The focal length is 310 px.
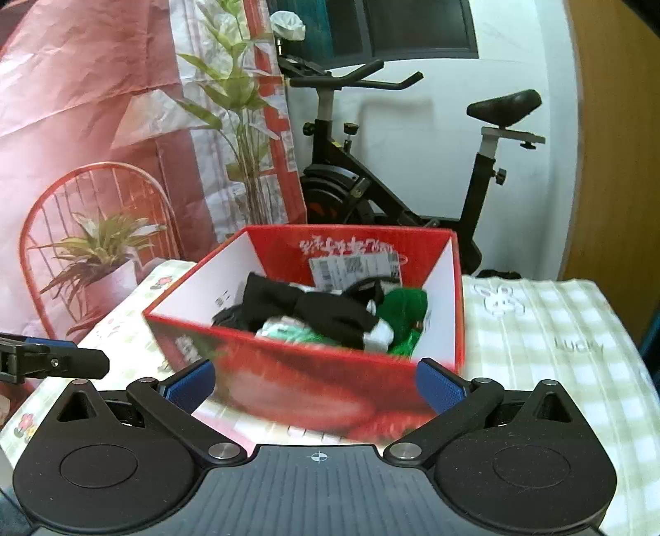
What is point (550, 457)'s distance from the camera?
0.04 meters

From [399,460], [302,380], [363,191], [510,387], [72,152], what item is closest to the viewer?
[399,460]

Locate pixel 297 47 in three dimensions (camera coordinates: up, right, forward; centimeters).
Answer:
(123.5, -9.8, 121.9)

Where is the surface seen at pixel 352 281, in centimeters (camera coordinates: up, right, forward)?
(1.0, 5.1, 43.7)

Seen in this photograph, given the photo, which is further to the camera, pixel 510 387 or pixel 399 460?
pixel 510 387

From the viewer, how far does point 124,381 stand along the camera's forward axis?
1.245 feet

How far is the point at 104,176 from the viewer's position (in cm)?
53.0

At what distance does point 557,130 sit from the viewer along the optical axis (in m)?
0.68

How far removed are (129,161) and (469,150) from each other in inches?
45.12

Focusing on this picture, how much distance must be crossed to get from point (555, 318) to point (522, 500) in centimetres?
45.8

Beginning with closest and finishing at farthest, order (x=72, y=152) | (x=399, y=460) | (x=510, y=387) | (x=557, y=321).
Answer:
(x=399, y=460)
(x=510, y=387)
(x=557, y=321)
(x=72, y=152)

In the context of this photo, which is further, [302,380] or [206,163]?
[206,163]

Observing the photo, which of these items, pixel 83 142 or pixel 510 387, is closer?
pixel 510 387

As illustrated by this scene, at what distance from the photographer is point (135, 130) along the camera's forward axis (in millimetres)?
555

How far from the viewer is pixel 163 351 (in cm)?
31.4

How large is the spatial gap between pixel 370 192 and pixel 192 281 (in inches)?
33.69

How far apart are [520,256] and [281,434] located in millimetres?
1237

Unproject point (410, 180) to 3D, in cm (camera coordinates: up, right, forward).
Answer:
(45.9, 40.0, 121.5)

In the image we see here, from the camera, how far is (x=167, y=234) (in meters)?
0.72

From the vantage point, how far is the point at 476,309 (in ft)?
1.36

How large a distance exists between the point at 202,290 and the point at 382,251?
23.8cm

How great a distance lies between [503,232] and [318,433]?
1.18 meters

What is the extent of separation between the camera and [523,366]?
12.03 inches
